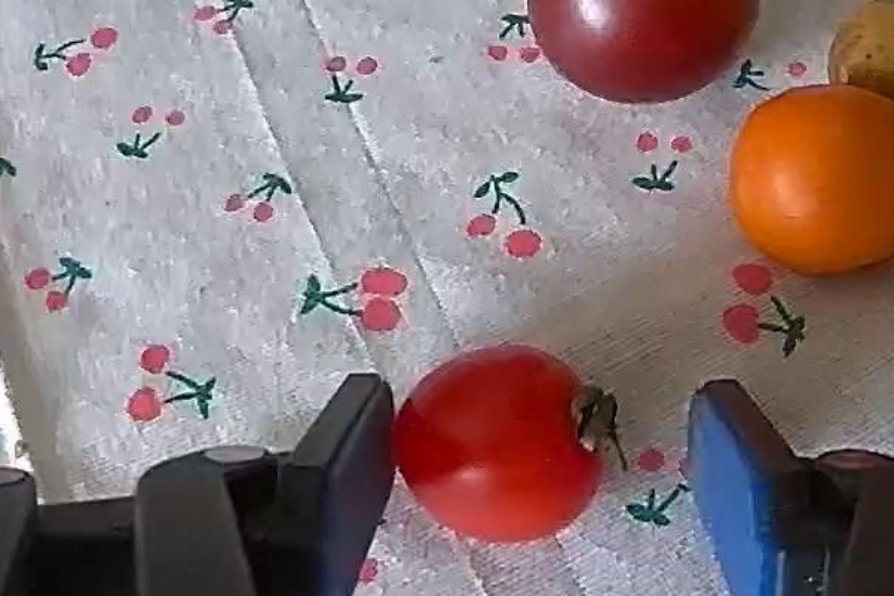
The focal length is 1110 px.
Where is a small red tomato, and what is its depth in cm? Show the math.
Position in the image: (502, 442)
Opposite edges: (472, 354), (519, 543)
Apparent span = √((519 - 472)² + (543 - 354)²) = 195 px
Real span ≈ 2.7 cm
Depth = focal length · real span / apparent span = 1110 · 2.7 / 195 = 15.4 cm
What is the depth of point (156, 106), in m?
0.209
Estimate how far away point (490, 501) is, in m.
0.144
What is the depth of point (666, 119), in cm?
20.5
